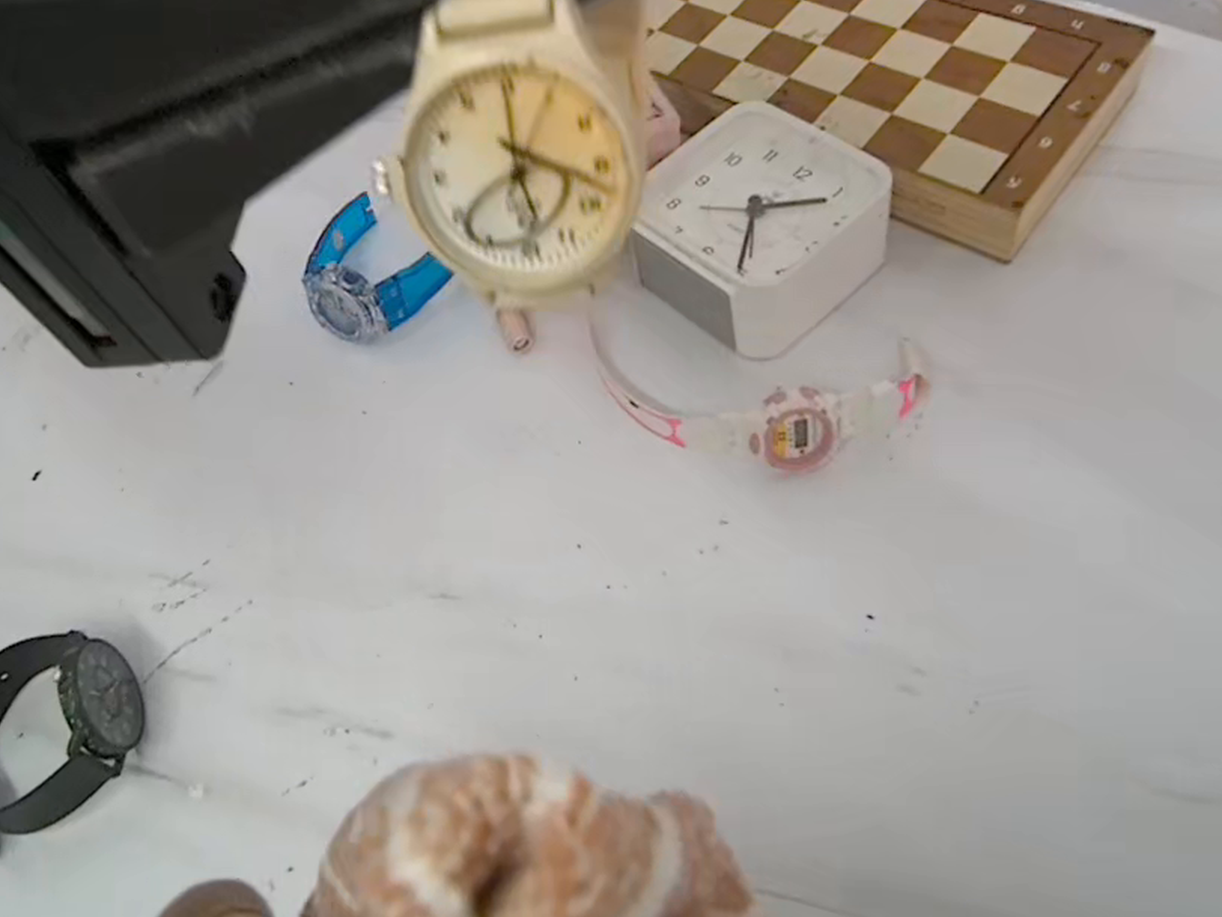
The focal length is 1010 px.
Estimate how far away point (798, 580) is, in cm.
35.6
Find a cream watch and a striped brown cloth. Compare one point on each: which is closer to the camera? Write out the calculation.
Cream watch: at (515, 172), depth ≈ 12.2 cm
Striped brown cloth: at (545, 893), depth ≈ 7.5 cm
Depths: 7.5 < 12.2
Answer: striped brown cloth
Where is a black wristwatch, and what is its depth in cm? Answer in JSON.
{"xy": [103, 705], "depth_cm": 36.1}
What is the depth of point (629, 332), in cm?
44.1
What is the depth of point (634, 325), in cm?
44.3
